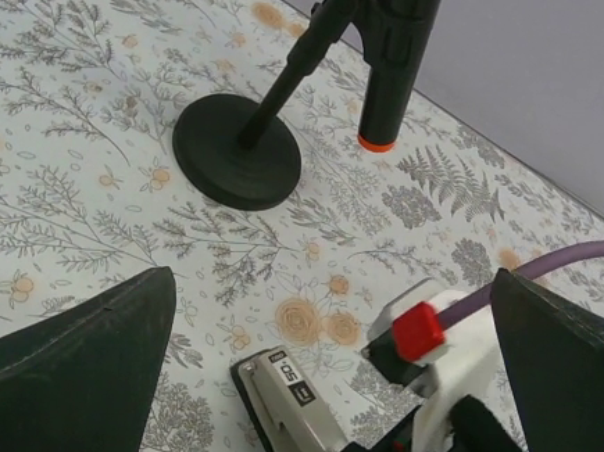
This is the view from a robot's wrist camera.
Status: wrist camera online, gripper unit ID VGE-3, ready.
<question>Is pixel (x=596, y=271) more than 1000 mm from where the picture was taken?</question>
<answer>No</answer>
<question>From this vantage point, how far off is pixel (x=282, y=440) (millimeters)?</question>
<answer>Approximately 354 mm</answer>
<question>Distance of pixel (x=67, y=58) from the lens (millimeters)?</question>
<answer>Approximately 447 mm</answer>
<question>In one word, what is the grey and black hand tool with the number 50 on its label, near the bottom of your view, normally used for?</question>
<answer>Stapling</answer>
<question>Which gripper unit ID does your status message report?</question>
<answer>Unit ID VGE-3</answer>
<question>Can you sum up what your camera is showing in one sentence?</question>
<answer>A white surface with a botanical print holds a black object with a round base, a grey and black stapler, and a white and black device with a red part and a purple cable.</answer>
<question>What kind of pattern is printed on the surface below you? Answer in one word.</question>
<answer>Botanical</answer>
<question>Pixel (x=358, y=164) vs the round stand at (x=236, y=153): is the first one nearer the camera?</question>
<answer>No</answer>
